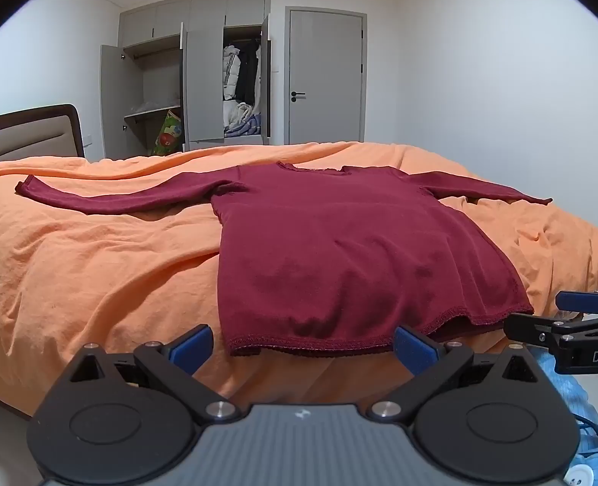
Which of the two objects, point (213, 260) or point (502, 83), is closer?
point (213, 260)

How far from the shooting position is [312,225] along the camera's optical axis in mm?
217

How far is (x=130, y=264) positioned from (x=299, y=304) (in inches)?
4.37

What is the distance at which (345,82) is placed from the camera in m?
2.670

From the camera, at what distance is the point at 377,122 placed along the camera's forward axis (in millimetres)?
2875

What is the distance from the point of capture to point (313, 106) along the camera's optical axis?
2784 mm

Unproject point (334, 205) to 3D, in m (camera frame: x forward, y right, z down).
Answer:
(0.265, 0.033, -0.035)

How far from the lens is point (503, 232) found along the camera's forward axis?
25.1cm

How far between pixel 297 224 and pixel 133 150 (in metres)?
3.543

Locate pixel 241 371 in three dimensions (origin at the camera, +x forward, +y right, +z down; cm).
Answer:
(14.9, -3.3, 7.3)

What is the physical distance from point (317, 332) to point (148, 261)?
11.4 centimetres

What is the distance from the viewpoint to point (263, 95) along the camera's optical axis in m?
2.649

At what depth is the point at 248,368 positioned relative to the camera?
0.491 feet

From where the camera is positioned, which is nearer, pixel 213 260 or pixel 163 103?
pixel 213 260

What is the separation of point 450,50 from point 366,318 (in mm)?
2485

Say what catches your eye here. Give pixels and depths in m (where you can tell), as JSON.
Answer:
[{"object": "padded headboard", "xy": [38, 133]}, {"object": "open grey wardrobe", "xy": [202, 85], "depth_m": 2.545}, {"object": "dark red long-sleeved shirt", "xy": [339, 245], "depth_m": 0.193}, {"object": "shut grey door", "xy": [326, 78], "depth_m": 2.646}, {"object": "orange bedcover", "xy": [111, 261], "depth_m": 0.164}]

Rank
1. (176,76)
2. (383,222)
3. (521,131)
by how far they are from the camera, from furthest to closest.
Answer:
(176,76), (521,131), (383,222)

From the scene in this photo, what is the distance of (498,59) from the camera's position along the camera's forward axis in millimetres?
1201
